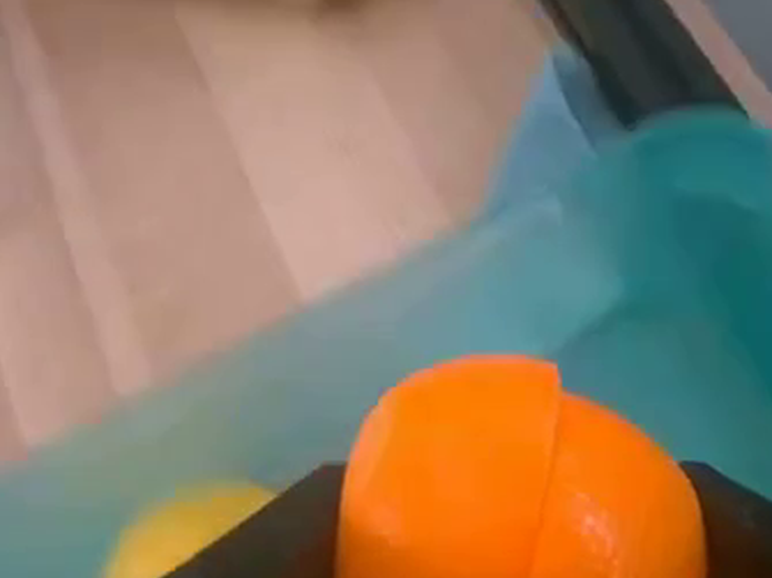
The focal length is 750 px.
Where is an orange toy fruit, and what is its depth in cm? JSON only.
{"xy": [519, 567], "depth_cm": 8.2}
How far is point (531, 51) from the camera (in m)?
0.215
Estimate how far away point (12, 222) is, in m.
0.238
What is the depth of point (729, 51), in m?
0.202
